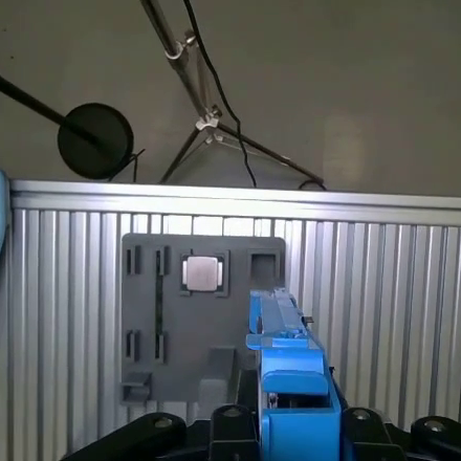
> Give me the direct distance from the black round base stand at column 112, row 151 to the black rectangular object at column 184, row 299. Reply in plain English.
The direct distance between the black round base stand at column 112, row 151 and the black rectangular object at column 184, row 299 works out to 930 mm.
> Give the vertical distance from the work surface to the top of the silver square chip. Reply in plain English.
The top of the silver square chip is 23 mm above the work surface.
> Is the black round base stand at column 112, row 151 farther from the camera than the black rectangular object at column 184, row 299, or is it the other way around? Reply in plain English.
Comparing the black round base stand at column 112, row 151 with the black rectangular object at column 184, row 299, the object at greater depth is the black round base stand.
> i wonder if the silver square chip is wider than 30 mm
Yes.
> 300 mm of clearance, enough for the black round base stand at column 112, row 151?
Yes.
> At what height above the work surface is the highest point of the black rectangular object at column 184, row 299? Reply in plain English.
Measured up from the work surface, the highest point of the black rectangular object at column 184, row 299 is at 142 mm.
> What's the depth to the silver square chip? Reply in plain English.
The camera is separated from the silver square chip by 507 mm.
